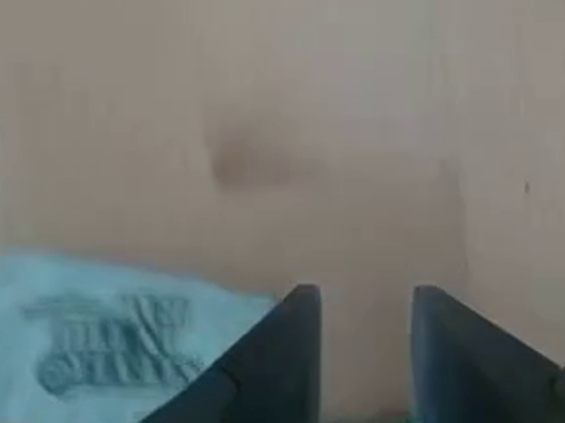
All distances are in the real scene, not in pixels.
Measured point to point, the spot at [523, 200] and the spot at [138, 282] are 7.6 cm apart.
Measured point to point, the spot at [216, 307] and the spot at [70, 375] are 3.2 cm apart.
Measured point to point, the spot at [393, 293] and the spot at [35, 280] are 7.1 cm apart.
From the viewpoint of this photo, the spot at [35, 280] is 12.7 cm away.
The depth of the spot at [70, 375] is 12.5 cm.
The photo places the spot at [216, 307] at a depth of 12.2 cm.
